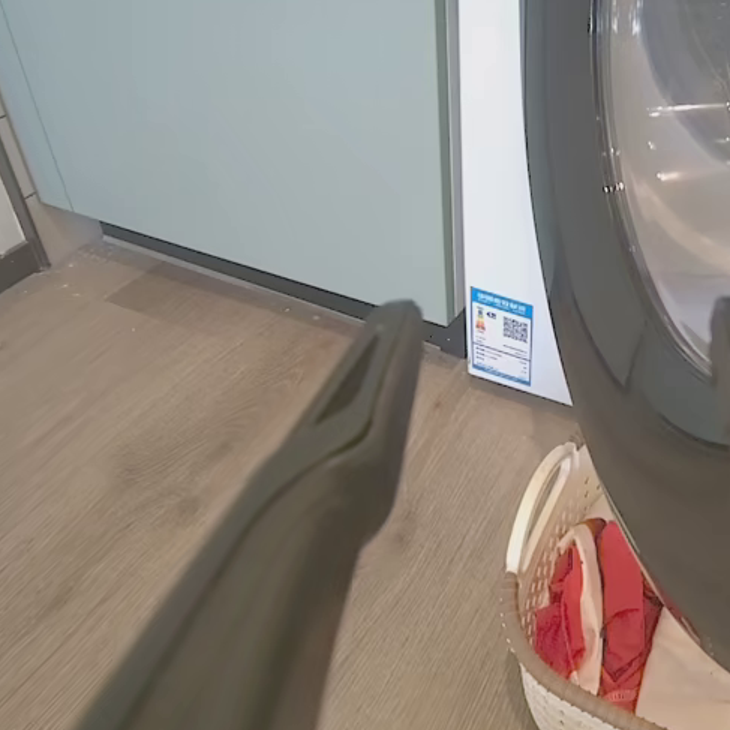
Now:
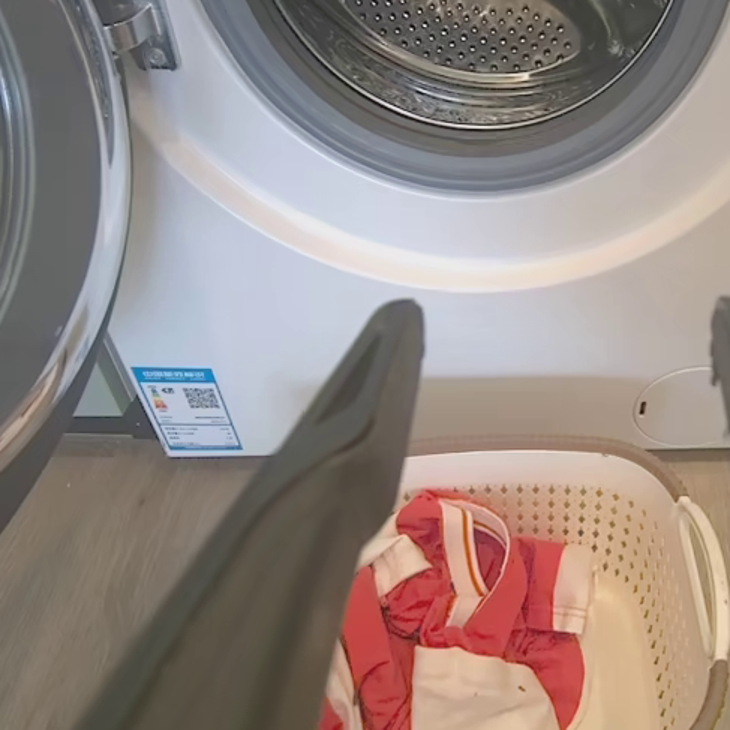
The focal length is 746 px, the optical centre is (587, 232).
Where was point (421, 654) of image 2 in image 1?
[666, 618]
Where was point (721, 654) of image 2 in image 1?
out of view
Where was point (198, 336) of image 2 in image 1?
[533, 274]
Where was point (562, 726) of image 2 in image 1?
out of view
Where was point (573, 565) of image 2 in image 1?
out of view
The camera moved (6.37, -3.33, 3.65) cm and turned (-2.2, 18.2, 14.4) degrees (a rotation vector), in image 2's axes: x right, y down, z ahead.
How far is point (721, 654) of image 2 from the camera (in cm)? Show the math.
Same point in image 1: out of view, so can't triangulate
Depth ~ 43.0 cm
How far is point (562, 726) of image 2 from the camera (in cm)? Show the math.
Same point in image 1: out of view, so can't triangulate
Depth ~ 51.9 cm
